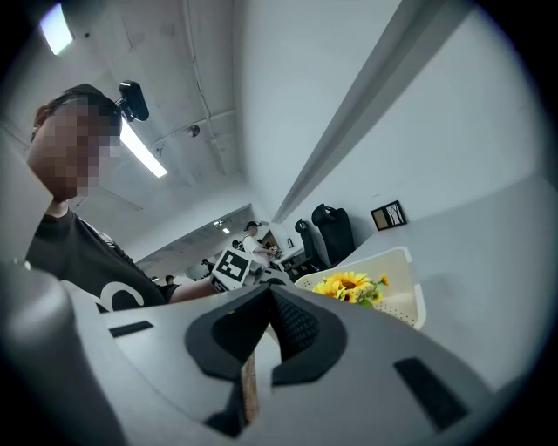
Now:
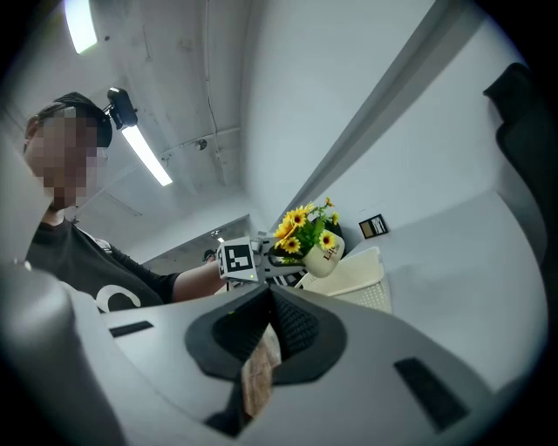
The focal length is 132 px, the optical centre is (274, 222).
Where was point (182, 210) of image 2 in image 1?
[182, 201]
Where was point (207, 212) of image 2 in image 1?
[208, 203]
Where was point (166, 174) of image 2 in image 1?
[160, 165]
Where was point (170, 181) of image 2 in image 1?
[165, 172]
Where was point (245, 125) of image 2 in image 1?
[239, 107]
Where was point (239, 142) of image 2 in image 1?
[236, 126]
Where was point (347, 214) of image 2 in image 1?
[355, 201]
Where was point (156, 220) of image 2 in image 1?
[157, 213]
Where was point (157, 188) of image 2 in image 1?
[153, 180]
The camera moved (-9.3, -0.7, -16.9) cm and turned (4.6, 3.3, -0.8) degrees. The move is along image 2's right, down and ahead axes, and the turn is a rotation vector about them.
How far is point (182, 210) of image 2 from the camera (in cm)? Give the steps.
Same point in image 1: (182, 201)
Lens distortion: too large to triangulate
Depth ≈ 270.3 cm
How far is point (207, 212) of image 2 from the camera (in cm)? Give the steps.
Same point in image 1: (208, 203)
Lens distortion: small
Without the rotation = (208, 203) rotated by (-4.6, -3.3, 0.8) degrees = (199, 212)
Parallax in x = 199 - 207 = -8 px, too small to triangulate
Depth ≈ 283.9 cm
